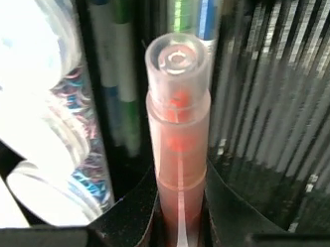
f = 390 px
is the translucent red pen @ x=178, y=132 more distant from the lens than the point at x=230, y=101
no
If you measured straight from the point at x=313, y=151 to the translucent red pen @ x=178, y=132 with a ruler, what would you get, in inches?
They're about 4.0 inches apart.
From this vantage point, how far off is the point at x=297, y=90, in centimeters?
About 14.8 centimeters.
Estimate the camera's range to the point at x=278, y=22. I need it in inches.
About 5.1 inches from the camera.
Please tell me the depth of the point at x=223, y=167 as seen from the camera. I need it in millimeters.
About 208 millimeters from the camera.
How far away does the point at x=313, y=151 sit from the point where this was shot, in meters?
0.169 meters from the camera.
